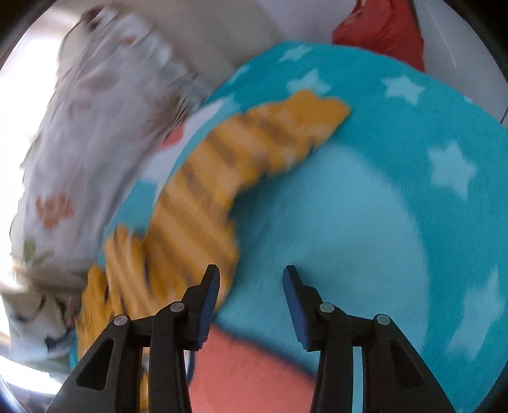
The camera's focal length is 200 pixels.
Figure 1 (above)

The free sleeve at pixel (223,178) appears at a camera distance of 16.1 centimetres.
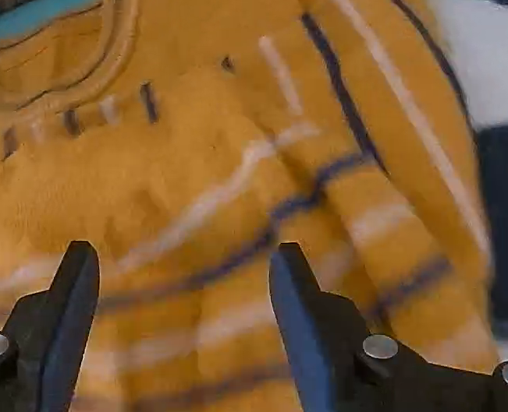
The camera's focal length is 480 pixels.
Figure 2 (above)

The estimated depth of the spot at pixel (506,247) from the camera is 15.0 centimetres.
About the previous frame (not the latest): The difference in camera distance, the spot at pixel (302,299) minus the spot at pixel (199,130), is -14.6 centimetres.
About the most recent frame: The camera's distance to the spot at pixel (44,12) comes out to 26.6 centimetres.
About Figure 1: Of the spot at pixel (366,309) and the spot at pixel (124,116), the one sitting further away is the spot at pixel (124,116).
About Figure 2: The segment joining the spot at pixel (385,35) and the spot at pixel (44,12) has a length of 21.9 centimetres.
